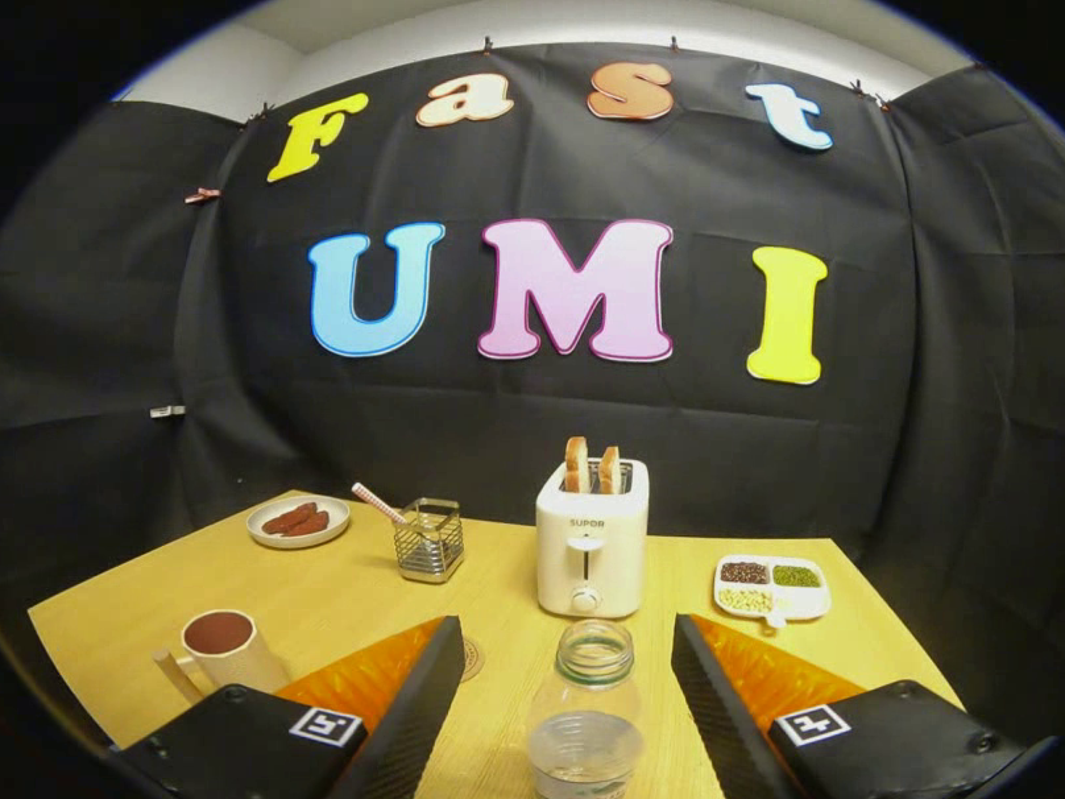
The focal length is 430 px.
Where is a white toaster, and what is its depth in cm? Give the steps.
Location: (589, 524)
Opposite edges: (538, 538), (645, 538)
Span in the image = 645 - 538 = 107 px
Real span ≈ 11.1 cm
Depth = focal length * real span / span in the image = 430 * 11.1 / 107 = 44.6 cm
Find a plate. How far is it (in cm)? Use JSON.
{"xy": [331, 504], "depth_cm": 72.6}
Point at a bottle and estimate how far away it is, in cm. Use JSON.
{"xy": [583, 715], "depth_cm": 16.8}
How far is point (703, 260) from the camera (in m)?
0.70
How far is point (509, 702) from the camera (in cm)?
30.8
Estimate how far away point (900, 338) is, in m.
0.68
